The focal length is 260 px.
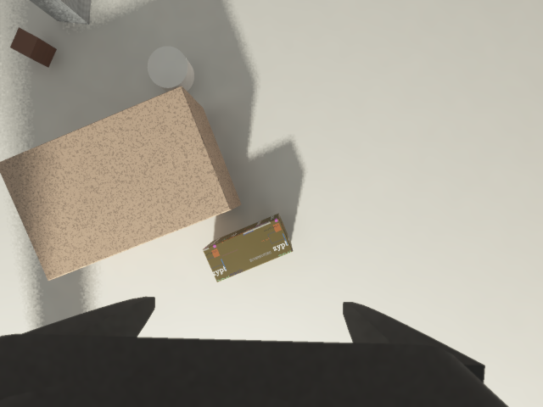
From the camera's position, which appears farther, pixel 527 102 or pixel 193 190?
pixel 527 102

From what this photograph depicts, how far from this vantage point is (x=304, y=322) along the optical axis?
311mm

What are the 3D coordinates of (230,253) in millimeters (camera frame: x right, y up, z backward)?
(-41, -51, -264)

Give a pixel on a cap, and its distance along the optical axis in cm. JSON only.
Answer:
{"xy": [170, 69], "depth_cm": 27.4}

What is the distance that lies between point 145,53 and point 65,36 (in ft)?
0.305

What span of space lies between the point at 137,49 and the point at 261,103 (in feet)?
0.498

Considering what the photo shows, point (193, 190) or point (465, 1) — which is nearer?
point (193, 190)

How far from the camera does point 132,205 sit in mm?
239

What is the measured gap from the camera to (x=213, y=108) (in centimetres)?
29.8

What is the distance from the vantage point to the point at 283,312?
31.1cm

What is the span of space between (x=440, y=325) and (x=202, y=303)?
281 millimetres

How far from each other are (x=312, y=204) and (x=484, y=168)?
0.195 m

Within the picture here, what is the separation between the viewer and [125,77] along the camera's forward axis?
29.8cm

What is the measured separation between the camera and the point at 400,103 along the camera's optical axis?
0.956ft

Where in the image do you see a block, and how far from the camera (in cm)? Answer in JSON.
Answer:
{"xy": [33, 47], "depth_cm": 27.6}

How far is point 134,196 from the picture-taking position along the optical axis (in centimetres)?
23.8

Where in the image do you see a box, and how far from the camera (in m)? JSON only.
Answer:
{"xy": [248, 248], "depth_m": 0.263}

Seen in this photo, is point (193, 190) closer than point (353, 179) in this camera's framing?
Yes

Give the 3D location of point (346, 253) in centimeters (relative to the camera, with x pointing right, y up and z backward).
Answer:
(8.7, -5.8, -30.4)

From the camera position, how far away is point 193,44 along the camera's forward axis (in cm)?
29.4
